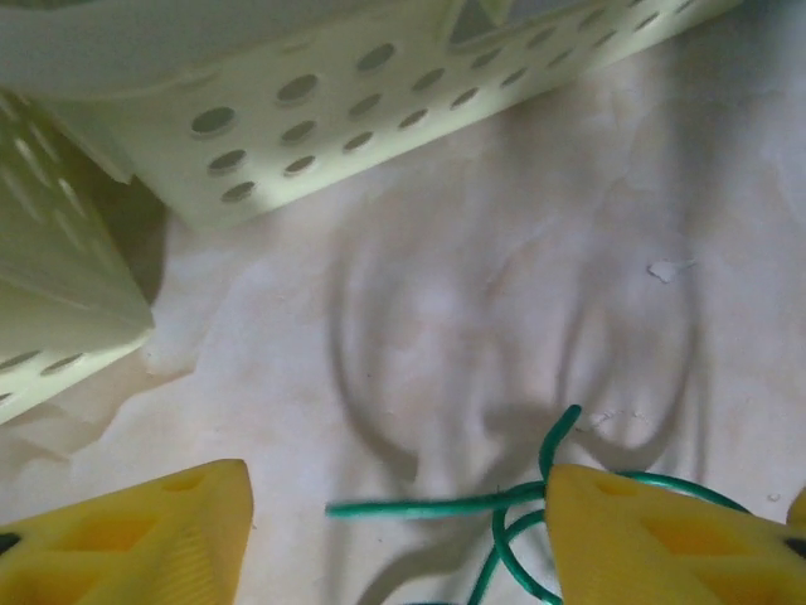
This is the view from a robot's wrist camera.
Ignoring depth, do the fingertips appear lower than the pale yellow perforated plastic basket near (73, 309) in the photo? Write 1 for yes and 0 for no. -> 1
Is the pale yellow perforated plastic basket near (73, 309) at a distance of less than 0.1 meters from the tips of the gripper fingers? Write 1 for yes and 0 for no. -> 1
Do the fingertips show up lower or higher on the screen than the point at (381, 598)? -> higher
